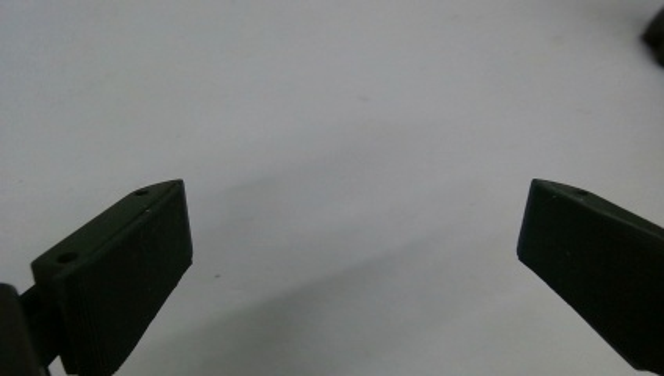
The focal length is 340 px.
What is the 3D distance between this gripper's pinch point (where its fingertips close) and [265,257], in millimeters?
50

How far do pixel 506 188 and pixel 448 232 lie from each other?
4.4 cm

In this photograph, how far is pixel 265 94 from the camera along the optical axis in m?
0.174

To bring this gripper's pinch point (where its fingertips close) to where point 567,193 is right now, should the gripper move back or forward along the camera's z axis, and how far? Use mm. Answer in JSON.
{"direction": "back", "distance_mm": 32}

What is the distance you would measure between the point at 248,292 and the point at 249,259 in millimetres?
13

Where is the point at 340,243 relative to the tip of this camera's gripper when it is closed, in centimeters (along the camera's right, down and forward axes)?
(-0.6, 1.7, 3.4)

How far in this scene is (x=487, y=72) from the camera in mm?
211

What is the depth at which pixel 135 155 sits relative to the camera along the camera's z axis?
0.148 m

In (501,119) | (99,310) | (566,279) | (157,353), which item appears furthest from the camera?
(501,119)

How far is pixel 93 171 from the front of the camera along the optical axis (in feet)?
0.466

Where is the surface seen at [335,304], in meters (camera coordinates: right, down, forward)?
(0.001, 0.047, 0.137)

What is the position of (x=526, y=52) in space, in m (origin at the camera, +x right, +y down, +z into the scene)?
(0.130, -0.091, 0.226)

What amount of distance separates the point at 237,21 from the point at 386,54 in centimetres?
8.8

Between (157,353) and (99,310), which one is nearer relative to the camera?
(99,310)

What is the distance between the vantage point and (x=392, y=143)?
17.5 cm

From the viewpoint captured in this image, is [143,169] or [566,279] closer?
[566,279]

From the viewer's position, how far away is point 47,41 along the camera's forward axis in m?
0.165

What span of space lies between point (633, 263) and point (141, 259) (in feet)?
0.326

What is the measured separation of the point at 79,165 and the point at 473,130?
192 millimetres

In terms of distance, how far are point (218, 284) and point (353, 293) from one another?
0.054 m

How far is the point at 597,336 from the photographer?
150 millimetres

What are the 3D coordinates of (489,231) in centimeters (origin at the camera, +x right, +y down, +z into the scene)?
(7.6, 2.1, 16.3)

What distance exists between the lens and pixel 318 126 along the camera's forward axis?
172 mm

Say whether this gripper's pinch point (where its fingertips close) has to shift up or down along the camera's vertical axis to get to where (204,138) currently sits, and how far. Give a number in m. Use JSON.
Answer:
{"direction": "up", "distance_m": 0.030}

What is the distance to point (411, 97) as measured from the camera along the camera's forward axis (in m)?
0.190

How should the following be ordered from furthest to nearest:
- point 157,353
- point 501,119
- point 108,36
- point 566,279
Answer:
point 501,119
point 108,36
point 157,353
point 566,279
